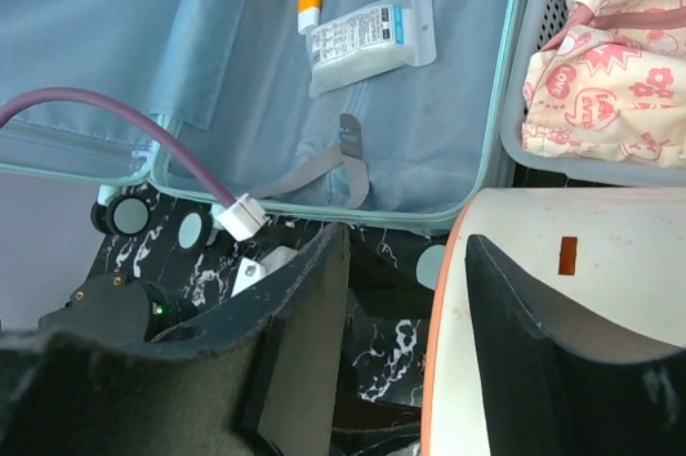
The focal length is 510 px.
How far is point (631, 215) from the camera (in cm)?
24.1
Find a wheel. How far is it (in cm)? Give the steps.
Location: (128, 213)
Edge pixels: (105, 216), (148, 216)
Apparent size = 148 - 105 = 43 px
True size: about 5.2 cm
Depth = focal length * true size / apparent size = 510 * 5.2 / 43 = 61.7 cm
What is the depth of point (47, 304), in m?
0.78
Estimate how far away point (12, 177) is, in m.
0.71
